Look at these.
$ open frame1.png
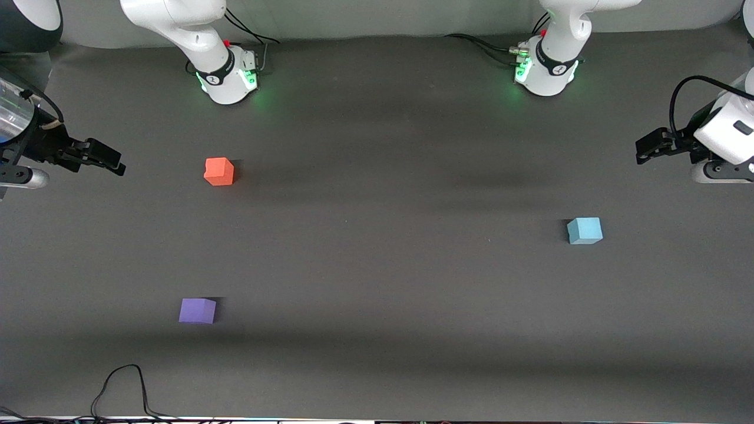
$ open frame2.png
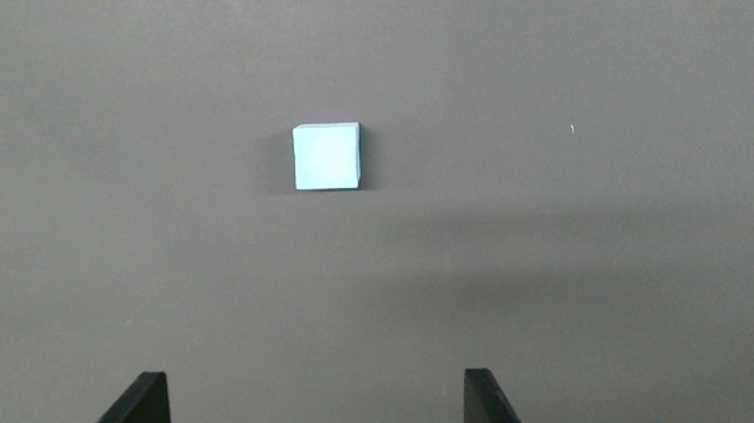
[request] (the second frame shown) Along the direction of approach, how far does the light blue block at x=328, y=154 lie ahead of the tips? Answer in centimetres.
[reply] Approximately 33.8 centimetres.
